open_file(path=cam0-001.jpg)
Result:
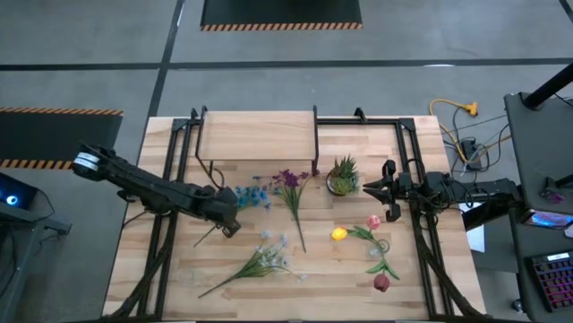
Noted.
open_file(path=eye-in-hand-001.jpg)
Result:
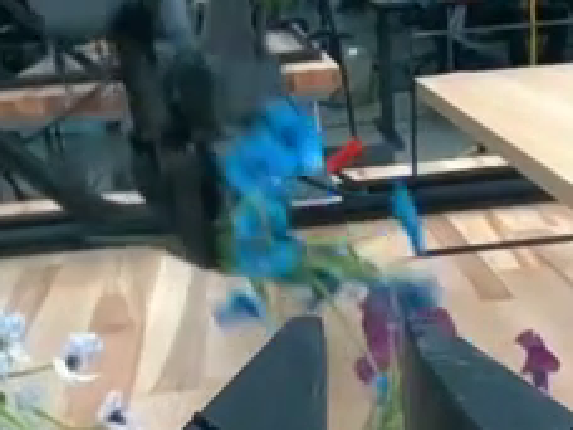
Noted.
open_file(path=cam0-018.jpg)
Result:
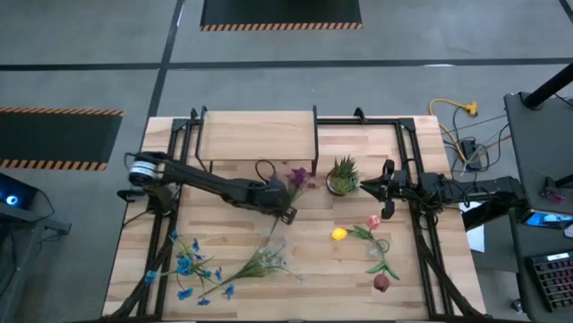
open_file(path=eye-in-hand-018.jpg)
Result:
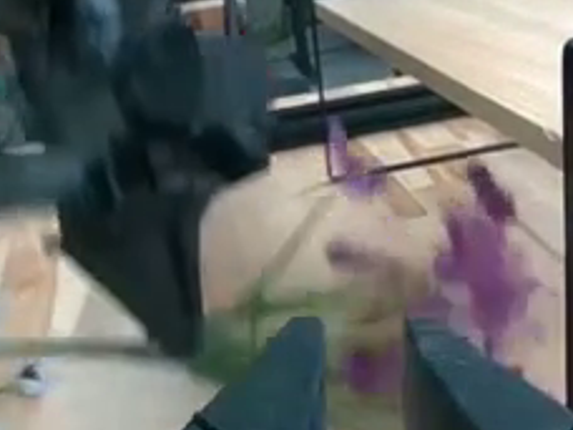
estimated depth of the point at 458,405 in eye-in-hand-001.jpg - 3.1 inches
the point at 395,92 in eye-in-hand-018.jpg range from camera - 32.7 inches
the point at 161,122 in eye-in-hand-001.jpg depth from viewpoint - 20.2 inches
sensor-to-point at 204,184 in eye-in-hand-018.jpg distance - 14.6 inches
